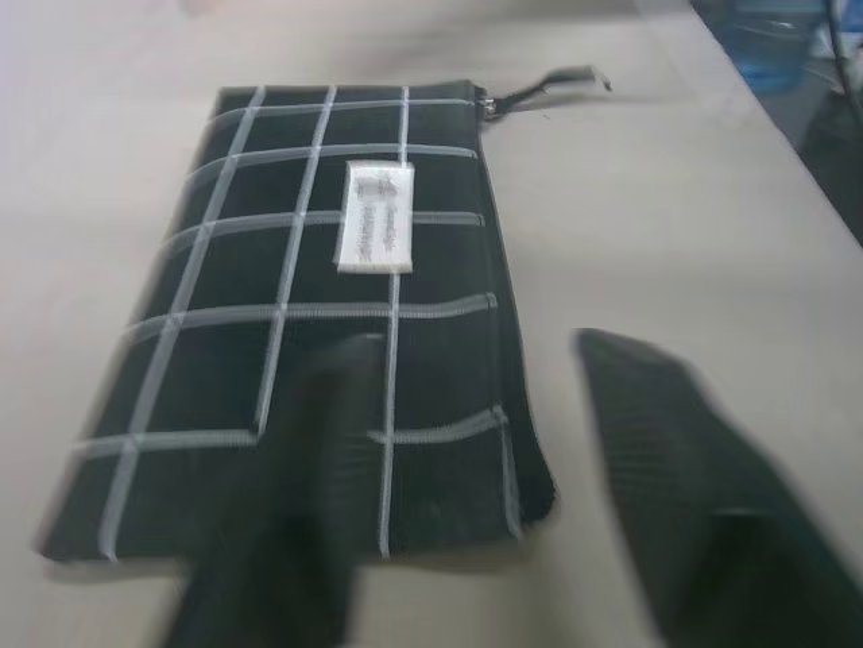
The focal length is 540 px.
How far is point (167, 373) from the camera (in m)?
0.139
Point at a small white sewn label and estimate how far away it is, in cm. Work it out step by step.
Position in the image: (374, 234)
Edges: (342, 216), (411, 218)
Apparent size = sqrt((411 - 342)^2 + (218 - 216)^2) = 69 px
Actual size: about 2.2 cm
Depth = focal length * actual size / apparent size = 540 * 2.2 / 69 = 17.2 cm
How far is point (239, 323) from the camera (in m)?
0.152
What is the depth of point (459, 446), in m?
0.124
